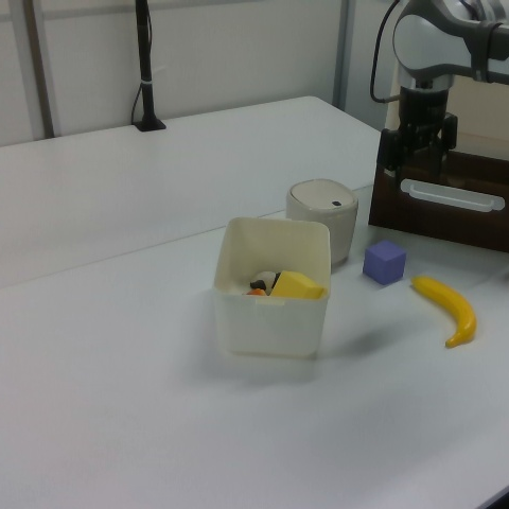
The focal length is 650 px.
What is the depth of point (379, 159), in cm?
103.5
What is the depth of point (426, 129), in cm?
103.4
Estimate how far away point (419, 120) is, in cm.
99.4
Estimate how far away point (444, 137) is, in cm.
109.4
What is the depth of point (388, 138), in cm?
100.6
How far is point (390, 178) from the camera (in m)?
1.05
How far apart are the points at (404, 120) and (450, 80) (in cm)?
9.2
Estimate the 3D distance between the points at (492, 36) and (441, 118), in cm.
26.8
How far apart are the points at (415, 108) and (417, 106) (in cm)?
0.5
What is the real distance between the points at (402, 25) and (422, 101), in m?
0.18
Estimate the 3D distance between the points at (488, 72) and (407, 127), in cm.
26.1
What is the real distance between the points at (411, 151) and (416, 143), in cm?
1.3
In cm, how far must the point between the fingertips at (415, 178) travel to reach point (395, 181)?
5.2
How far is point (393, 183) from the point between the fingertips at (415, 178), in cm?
5.3
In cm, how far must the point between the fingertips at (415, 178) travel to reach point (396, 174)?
5.6
